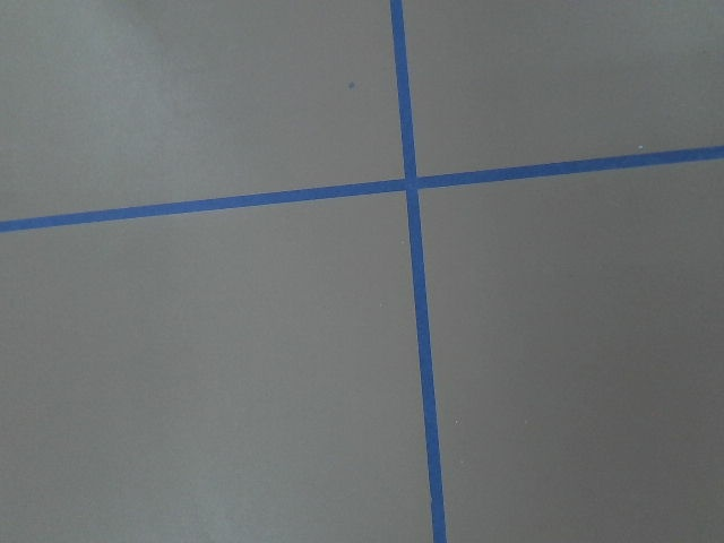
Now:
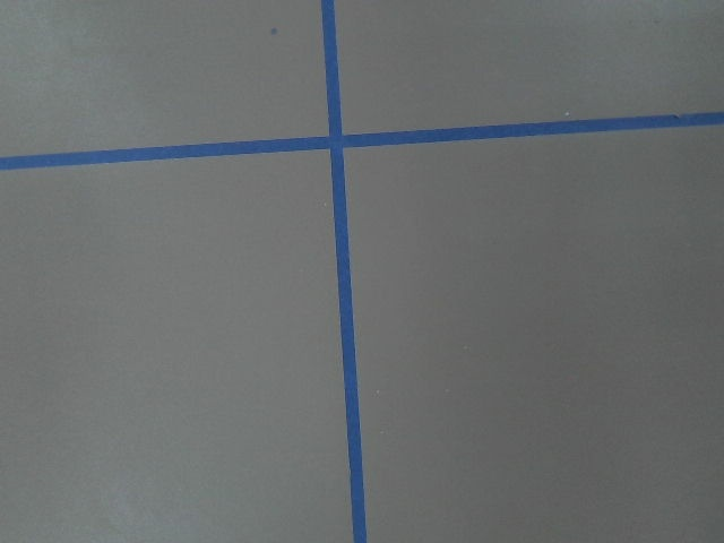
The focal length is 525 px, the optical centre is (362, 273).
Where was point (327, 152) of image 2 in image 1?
[403, 193]
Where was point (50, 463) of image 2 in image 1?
[159, 480]
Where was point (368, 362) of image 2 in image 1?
[446, 392]
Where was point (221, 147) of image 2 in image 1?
[306, 193]
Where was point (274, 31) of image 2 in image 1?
[352, 85]
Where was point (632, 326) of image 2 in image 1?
[717, 357]
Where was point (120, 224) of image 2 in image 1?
[219, 265]
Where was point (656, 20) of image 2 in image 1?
out of view
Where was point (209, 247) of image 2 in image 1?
[297, 284]
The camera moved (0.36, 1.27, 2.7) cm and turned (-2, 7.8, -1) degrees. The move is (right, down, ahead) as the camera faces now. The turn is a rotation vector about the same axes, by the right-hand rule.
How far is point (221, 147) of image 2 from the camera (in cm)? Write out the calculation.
Same point in image 1: (306, 193)
Lens distortion: small
Corrected for the turn = (306, 193) rotated by (2, -7.8, 1) degrees = (233, 170)
Parallax in y = 170 - 147 = 23 px
Pixels from centre = 170 - 273 = -103 px
Depth = (focal length * move down - pixels from centre * move ahead) / parallax = (525 * 1.27 - (-103) * 2.7) / 23 = (666.75 - (-278.1)) / 23 = 944.85 / 23 = 41.1 cm
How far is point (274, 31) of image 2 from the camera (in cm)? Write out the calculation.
Same point in image 1: (352, 85)
Lens distortion: small
Corrected for the turn = (352, 85) rotated by (2, -7.8, 1) degrees = (283, 61)
Parallax in y = 61 - 31 = 30 px
Pixels from centre = 61 - 273 = -212 px
Depth = (focal length * move down - pixels from centre * move ahead) / parallax = (525 * 1.27 - (-212) * 2.7) / 30 = (666.75 - (-572.4)) / 30 = 1239.15 / 30 = 41.3 cm
